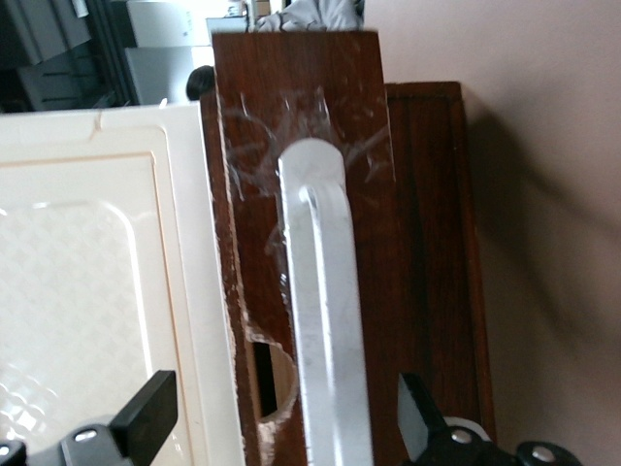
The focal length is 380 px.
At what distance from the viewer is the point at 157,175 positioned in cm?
27.9

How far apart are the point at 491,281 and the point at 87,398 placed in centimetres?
32.3

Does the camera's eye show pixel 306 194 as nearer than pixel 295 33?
Yes

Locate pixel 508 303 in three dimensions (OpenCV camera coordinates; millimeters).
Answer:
(147, 49, 281)

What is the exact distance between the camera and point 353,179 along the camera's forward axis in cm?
17.3

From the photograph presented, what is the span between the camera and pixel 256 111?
16.3 centimetres

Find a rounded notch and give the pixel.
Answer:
(274, 374)

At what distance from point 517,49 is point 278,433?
0.27 m

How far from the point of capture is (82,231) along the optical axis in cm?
27.4

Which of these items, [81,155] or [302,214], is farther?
[81,155]

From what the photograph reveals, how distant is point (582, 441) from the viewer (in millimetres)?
227

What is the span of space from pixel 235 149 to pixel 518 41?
200 millimetres

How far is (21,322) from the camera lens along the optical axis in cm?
27.0

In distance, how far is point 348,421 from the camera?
144 millimetres

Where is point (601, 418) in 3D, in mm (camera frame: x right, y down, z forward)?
(163, 102, 213)

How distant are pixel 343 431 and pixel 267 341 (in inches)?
2.01

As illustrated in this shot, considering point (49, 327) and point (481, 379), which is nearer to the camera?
point (49, 327)

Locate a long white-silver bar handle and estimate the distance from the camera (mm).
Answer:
(324, 310), 141 mm

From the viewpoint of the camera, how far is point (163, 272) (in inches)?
11.18
